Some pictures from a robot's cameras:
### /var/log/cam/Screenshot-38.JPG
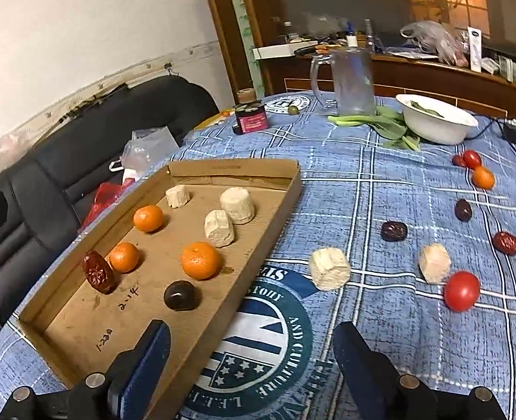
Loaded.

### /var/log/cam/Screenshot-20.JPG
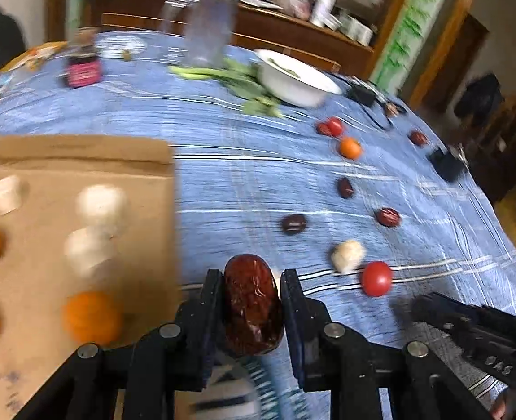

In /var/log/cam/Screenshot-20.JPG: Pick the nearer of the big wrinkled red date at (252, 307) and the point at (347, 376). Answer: The point at (347, 376).
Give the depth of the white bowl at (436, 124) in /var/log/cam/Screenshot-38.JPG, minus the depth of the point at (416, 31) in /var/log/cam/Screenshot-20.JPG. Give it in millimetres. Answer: -512 millimeters.
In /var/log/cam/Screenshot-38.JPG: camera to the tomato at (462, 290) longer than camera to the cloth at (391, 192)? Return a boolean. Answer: False
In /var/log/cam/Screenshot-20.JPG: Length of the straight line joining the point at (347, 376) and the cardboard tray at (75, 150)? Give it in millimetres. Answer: Around 255 millimeters.
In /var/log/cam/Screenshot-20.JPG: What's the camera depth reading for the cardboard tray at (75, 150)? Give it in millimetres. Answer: Around 203 millimeters.
